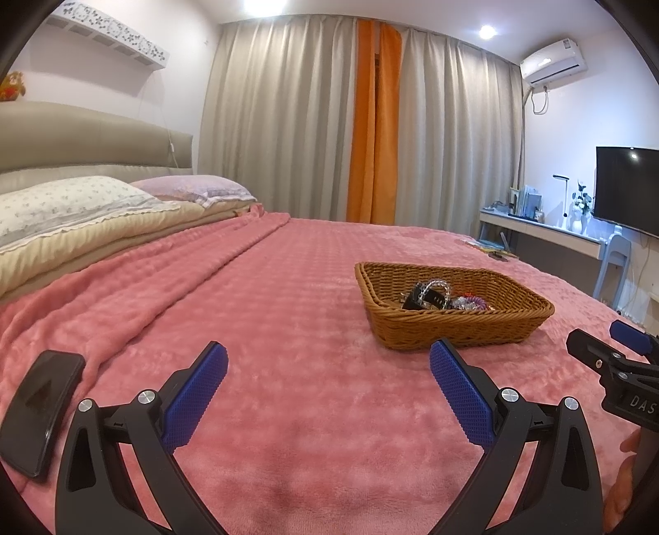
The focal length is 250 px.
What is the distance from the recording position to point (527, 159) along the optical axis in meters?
1.78

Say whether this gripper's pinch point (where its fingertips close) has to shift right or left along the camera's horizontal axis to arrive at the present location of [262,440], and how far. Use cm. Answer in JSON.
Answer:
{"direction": "left", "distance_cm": 4.9}

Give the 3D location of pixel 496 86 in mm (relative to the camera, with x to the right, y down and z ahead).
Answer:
(1736, -1941, 1650)

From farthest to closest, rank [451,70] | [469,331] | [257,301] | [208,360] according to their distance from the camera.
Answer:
[451,70] > [257,301] > [469,331] > [208,360]

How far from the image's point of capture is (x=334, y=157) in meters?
1.94

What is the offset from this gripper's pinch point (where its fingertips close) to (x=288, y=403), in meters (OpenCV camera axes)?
(-0.035, 0.075, 0.062)

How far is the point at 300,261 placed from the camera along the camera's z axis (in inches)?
24.05

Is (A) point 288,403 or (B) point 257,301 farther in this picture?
(B) point 257,301

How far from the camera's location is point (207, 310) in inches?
13.19

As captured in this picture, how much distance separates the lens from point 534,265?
1724 mm

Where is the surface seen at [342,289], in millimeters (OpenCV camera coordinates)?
(24, 29, 455)

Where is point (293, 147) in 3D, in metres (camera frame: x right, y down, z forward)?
(-0.304, -1.048, 1.919)

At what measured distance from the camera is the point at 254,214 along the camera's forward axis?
1.30m

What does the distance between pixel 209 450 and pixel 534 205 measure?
103.10 inches

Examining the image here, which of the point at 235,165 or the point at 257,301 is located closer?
the point at 257,301

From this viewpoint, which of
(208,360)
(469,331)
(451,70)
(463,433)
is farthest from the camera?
(451,70)

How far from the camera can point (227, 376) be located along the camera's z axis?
214 millimetres

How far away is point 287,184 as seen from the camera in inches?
79.21

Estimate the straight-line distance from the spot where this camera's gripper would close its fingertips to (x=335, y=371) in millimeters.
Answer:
126

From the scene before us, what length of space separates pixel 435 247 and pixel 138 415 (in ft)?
3.30

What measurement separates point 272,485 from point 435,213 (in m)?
2.27

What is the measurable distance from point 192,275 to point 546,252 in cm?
236.1

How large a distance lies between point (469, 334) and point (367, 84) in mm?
2270

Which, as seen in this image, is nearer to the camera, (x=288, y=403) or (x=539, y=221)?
(x=288, y=403)

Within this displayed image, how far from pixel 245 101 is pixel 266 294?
2.20 m

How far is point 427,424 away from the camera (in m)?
0.17

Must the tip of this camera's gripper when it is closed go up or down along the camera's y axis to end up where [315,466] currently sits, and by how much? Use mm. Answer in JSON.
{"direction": "down", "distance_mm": 95}
